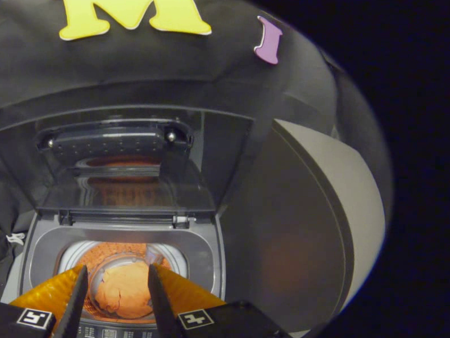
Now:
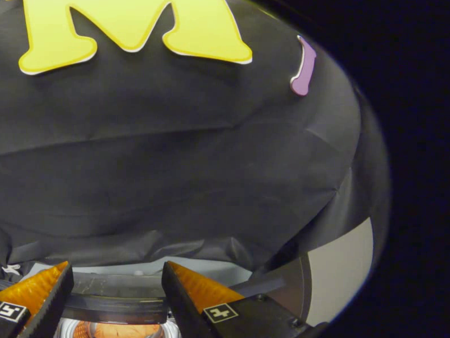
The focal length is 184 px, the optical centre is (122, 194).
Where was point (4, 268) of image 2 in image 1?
[9, 237]
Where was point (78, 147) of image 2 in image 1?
[93, 91]
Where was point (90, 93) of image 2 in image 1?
[104, 53]
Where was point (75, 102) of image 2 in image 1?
[93, 59]
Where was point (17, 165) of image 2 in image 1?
[40, 108]
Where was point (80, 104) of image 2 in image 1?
[97, 60]
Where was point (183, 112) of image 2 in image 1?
[169, 67]
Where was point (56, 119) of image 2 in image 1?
[78, 70]
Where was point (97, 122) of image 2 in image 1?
[108, 72]
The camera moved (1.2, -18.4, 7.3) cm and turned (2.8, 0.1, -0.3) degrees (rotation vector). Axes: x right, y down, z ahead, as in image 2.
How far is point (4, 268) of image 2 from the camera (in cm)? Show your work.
Same point in image 1: (9, 237)
Lens distortion: too large to triangulate
Estimated depth ≈ 88.5 cm
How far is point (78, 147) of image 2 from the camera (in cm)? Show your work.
Same point in image 1: (93, 91)
Lens distortion: too large to triangulate
Estimated depth ≈ 34.9 cm
